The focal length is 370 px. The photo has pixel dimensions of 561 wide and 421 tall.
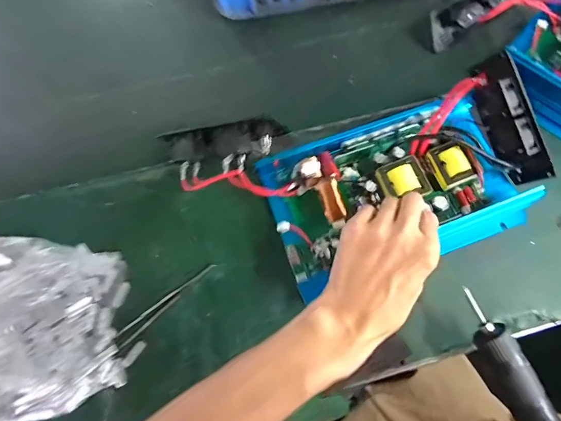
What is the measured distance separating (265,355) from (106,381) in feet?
0.661

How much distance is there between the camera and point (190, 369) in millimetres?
392

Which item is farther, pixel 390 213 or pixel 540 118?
pixel 540 118

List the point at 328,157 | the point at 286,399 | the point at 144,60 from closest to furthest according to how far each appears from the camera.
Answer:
the point at 286,399 → the point at 328,157 → the point at 144,60

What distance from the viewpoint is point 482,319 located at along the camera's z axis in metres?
0.317

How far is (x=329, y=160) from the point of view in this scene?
386mm

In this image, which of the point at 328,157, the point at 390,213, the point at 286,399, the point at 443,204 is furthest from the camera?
the point at 328,157

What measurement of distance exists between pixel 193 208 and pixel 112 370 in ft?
0.575

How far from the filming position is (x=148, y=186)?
0.444m

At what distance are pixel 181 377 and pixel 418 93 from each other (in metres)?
0.463

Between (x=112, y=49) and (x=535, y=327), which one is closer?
(x=535, y=327)

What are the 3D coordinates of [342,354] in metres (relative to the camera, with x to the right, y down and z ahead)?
(0.046, 0.102, 0.267)

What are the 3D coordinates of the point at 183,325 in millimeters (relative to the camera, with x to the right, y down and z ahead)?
(-97, 117, 405)

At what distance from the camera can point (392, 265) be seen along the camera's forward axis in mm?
271

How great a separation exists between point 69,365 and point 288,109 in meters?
0.398

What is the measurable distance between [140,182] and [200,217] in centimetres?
8.4

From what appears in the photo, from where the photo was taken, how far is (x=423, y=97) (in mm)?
504

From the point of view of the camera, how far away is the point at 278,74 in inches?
20.66

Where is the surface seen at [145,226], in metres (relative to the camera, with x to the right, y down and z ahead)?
(-0.148, 0.015, 0.433)

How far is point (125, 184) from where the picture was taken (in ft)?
1.465

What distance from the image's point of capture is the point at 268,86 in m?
0.528

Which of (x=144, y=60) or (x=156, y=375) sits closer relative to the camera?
(x=156, y=375)

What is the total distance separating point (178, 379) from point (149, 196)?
0.195 metres
